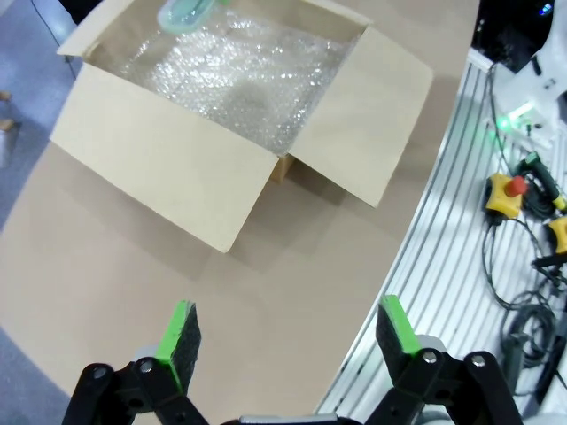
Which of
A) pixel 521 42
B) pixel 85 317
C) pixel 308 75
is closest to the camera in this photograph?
pixel 85 317

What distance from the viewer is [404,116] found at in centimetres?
38.8

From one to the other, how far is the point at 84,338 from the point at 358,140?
474 millimetres

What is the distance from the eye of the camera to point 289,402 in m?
0.392

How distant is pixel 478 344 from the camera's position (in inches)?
21.75

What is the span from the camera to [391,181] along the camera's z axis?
0.466 m

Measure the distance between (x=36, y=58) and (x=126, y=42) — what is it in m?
1.984

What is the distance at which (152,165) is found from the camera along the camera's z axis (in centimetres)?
36.9

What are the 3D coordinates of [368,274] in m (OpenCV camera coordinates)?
(0.119, 0.081, 0.435)

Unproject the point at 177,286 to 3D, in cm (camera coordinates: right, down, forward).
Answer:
(-14.5, 9.5, 41.9)

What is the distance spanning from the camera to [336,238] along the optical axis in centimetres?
44.4

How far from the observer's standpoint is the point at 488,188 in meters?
0.628

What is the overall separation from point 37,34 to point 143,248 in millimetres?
2454

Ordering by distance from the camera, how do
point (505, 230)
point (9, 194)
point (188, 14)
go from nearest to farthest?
point (188, 14) → point (505, 230) → point (9, 194)

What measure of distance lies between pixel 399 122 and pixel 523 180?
37.5 cm

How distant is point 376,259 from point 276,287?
0.146m

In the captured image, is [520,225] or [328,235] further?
[520,225]

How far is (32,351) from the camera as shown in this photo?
0.377 meters

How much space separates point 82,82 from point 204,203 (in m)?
0.273

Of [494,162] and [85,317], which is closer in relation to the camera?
[85,317]

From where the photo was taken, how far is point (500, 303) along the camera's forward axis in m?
0.570

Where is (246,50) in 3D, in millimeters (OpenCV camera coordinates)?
(-61, -280, 490)

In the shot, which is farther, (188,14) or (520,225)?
(520,225)
